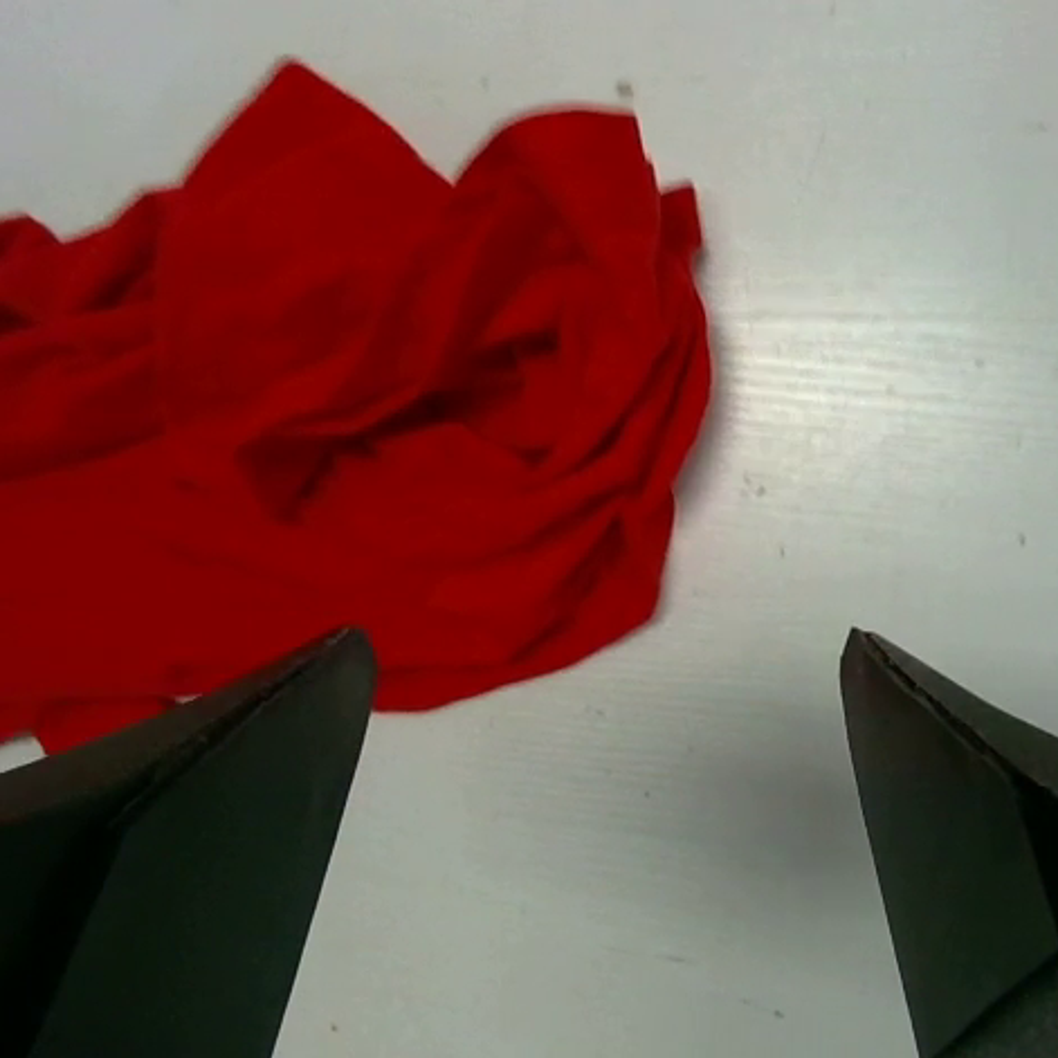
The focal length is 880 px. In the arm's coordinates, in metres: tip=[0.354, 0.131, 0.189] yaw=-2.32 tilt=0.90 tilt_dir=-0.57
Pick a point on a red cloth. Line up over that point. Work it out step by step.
Red cloth: pixel (335, 387)
Spot straight below the gripper: (733, 596)
Offset right in the picture ≈ -0.124 m
Offset up in the picture ≈ 0.070 m
Picture right, in the arm's axes = (cos(yaw), sin(yaw)) = (cos(-2.32), sin(-2.32)) = (-0.681, -0.732)
Picture up, in the arm's axes = (-sin(yaw), cos(yaw)) = (0.732, -0.681)
Move = offset right · picture right + offset up · picture up = -0.124 · (-0.681, -0.732) + 0.070 · (0.732, -0.681) = (0.136, 0.043) m
New position = tip + move = (0.354, 0.131) + (0.136, 0.043) = (0.490, 0.174) m
Distance to move = √(0.136² + 0.043²) = 0.143 m
Lined up before the move (within 0.02 m)? 0.143 ≥ 0.02, so no
